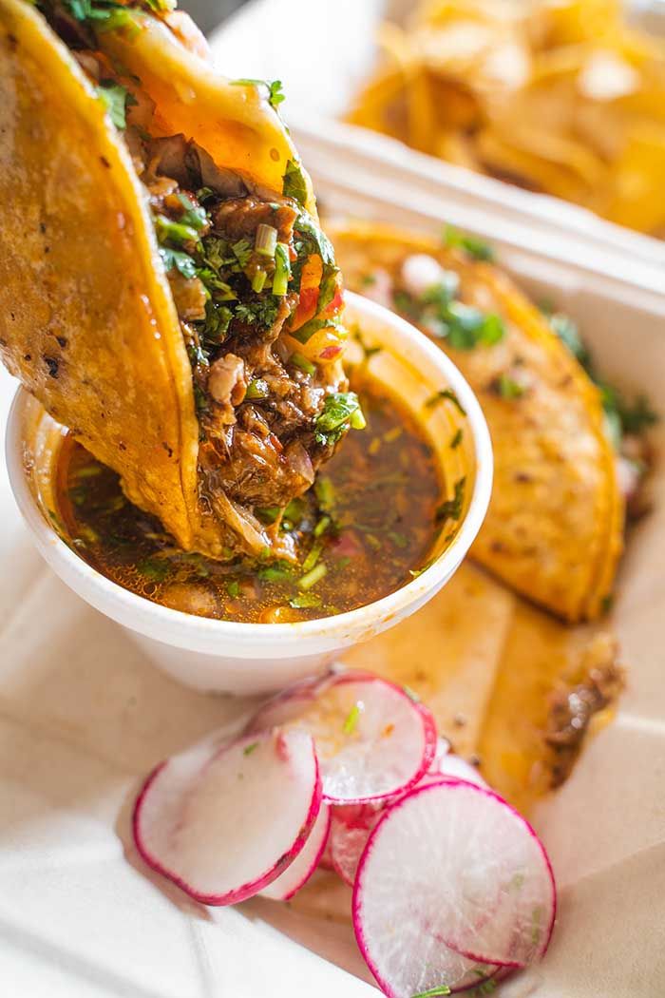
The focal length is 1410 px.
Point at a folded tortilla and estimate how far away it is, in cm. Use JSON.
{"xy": [525, 430], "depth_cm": 31.8}
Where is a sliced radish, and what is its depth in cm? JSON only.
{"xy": [358, 734], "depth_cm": 26.5}
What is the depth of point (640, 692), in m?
0.28
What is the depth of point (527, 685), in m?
0.30
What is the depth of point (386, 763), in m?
0.26
